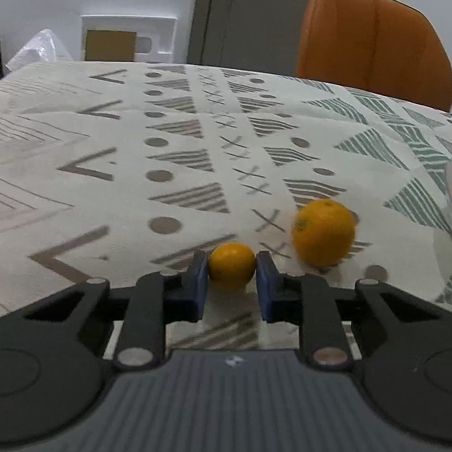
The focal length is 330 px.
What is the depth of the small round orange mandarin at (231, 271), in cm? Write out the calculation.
Real span: about 2.1 cm
Endpoints: (231, 242), (231, 290)
Apparent span = 290 - 242 = 48 px
Depth = focal length * real span / apparent span = 330 * 2.1 / 48 = 14.4 cm
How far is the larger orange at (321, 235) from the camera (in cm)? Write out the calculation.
Real span: about 4.0 cm
Endpoints: (309, 267), (335, 201)
Apparent span = sqrt((335 - 309)^2 + (267 - 201)^2) = 71 px
Depth = focal length * real span / apparent span = 330 * 4.0 / 71 = 18.6 cm
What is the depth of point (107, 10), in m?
1.342
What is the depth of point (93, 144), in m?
0.240
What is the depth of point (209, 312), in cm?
15.5
